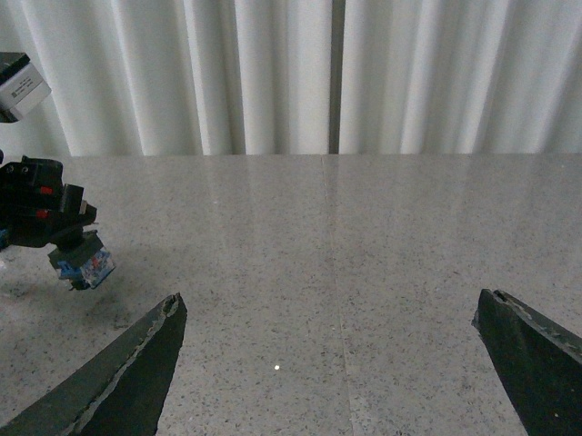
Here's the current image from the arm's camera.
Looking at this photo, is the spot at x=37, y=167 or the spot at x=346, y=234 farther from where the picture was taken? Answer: The spot at x=346, y=234
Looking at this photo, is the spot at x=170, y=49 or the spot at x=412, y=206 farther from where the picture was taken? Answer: The spot at x=170, y=49
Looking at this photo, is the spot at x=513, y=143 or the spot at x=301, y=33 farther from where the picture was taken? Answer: The spot at x=513, y=143
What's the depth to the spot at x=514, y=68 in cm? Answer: Around 62.1 centimeters
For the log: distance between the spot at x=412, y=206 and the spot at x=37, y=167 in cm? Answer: Around 42.0 centimeters
